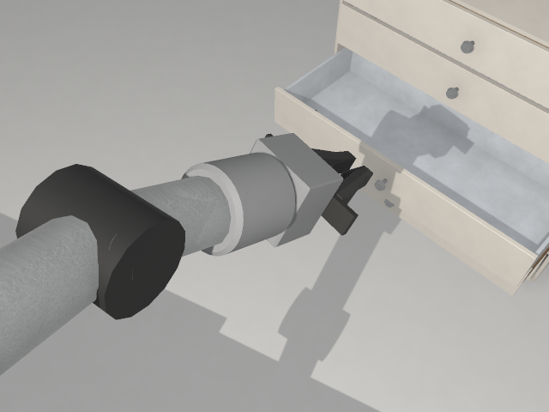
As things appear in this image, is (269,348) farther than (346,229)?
Yes

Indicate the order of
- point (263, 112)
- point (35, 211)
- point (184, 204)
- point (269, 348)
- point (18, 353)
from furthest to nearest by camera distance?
1. point (263, 112)
2. point (269, 348)
3. point (184, 204)
4. point (35, 211)
5. point (18, 353)

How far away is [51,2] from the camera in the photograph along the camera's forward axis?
237.0 cm

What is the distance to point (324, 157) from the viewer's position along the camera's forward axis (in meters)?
0.441

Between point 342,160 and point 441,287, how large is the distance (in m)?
1.213

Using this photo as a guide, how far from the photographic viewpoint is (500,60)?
4.061ft

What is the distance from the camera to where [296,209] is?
1.210 ft

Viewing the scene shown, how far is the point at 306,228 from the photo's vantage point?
1.326 ft

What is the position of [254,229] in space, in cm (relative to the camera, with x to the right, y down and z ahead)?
(-1.2, 1.4, 33.8)

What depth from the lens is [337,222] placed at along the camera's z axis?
0.400m

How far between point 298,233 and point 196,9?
213.7 cm

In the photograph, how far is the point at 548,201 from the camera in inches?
55.25

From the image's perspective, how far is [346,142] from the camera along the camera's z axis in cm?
138.6

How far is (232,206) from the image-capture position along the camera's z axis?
0.326m

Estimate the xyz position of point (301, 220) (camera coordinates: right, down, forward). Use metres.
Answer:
(0.018, 0.009, 0.386)

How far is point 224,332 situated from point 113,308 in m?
1.246

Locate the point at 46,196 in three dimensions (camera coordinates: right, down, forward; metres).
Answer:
(-0.108, -0.005, 0.273)

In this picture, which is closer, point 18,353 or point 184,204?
point 18,353

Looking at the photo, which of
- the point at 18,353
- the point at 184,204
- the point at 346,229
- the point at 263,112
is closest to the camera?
the point at 18,353

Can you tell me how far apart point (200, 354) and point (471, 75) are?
0.934 m

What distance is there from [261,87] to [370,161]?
2.655ft

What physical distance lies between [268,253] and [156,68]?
0.907m
